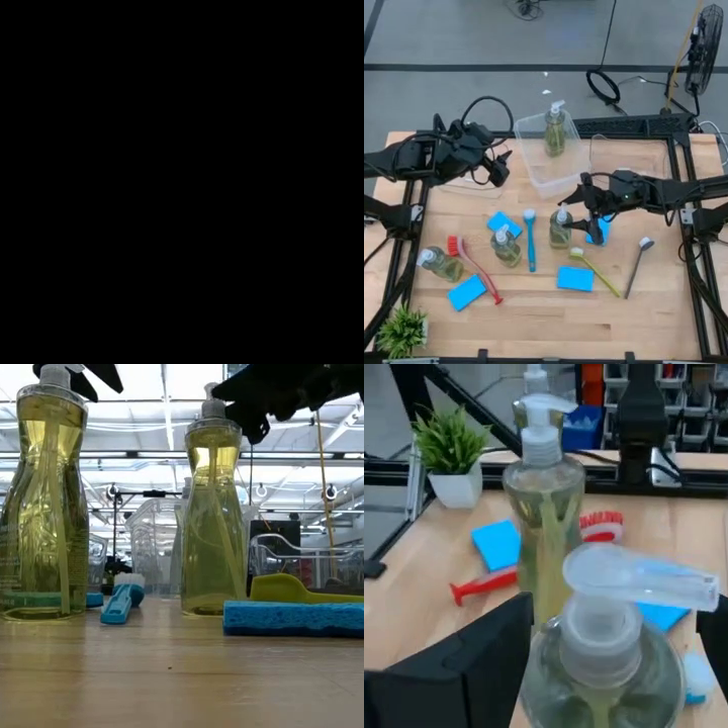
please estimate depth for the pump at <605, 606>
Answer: 0.098 m
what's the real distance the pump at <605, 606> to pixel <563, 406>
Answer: 0.153 m
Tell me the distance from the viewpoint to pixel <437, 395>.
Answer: 0.540 m
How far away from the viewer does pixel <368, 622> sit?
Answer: 0.408 m
